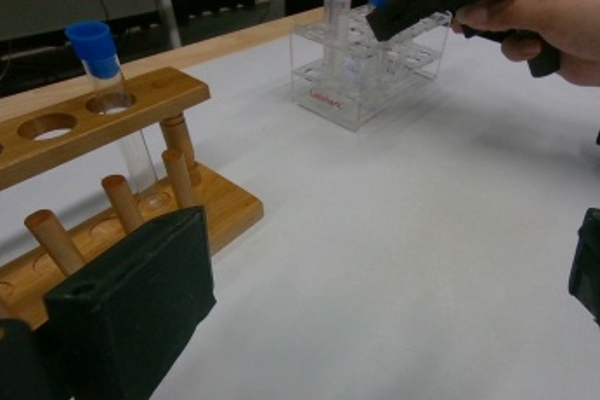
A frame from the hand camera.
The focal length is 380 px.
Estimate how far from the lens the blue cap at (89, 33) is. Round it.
It's roughly 0.16 m from the lens.

